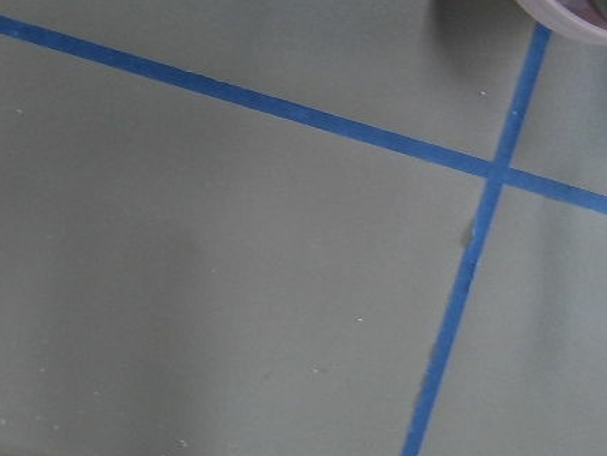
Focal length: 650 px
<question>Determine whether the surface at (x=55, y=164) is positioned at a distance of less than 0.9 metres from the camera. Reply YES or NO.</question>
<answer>YES</answer>
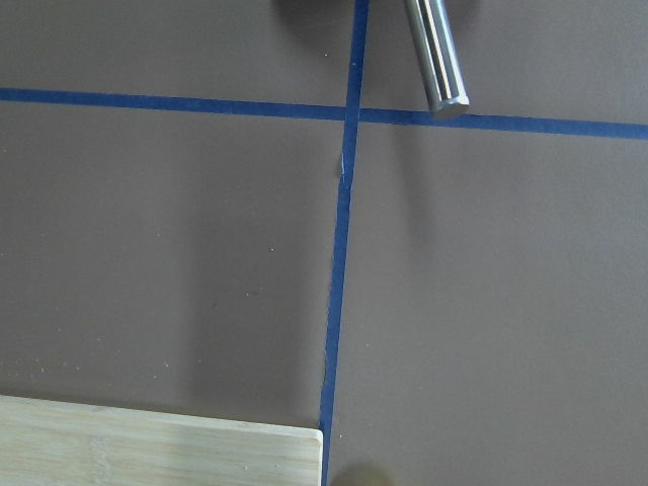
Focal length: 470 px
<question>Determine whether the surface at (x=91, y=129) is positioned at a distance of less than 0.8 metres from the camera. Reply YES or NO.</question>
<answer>YES</answer>
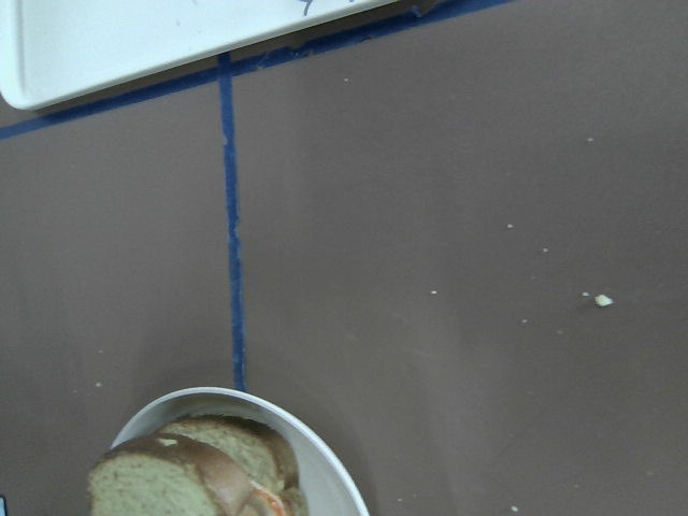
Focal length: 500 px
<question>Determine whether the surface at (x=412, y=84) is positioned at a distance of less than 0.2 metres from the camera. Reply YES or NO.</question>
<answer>NO</answer>
